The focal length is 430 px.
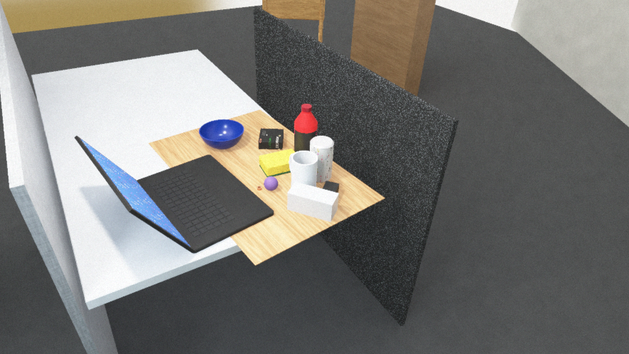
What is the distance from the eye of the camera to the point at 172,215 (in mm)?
1080

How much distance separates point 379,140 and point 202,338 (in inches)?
40.90

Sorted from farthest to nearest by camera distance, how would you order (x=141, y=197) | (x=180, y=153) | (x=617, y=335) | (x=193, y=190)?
(x=617, y=335)
(x=180, y=153)
(x=193, y=190)
(x=141, y=197)

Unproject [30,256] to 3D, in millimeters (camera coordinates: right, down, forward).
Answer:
(-1328, 371, 2019)

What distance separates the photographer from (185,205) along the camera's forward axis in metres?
1.114

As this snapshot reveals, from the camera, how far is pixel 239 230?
1056 millimetres

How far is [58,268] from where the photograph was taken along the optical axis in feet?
2.607

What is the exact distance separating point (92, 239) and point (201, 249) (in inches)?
10.47

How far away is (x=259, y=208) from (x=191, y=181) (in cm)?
22.4

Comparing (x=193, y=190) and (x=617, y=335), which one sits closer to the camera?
(x=193, y=190)

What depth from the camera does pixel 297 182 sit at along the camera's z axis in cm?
114.2

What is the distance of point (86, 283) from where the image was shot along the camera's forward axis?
0.916 m

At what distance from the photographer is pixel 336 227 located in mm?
2033

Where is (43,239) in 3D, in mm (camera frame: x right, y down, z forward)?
(-471, 108, 749)

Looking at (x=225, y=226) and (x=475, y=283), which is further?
(x=475, y=283)

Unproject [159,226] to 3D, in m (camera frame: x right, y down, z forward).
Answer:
(-0.323, 0.103, 0.897)

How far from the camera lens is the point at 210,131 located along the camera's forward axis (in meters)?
1.395

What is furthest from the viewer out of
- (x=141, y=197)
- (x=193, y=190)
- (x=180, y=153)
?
(x=180, y=153)

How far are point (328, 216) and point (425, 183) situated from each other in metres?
0.459

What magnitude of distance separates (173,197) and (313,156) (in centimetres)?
38.6

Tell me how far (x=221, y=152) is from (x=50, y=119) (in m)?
0.636

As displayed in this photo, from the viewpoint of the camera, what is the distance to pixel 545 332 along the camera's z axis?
179.7cm

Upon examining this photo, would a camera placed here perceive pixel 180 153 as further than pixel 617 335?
No
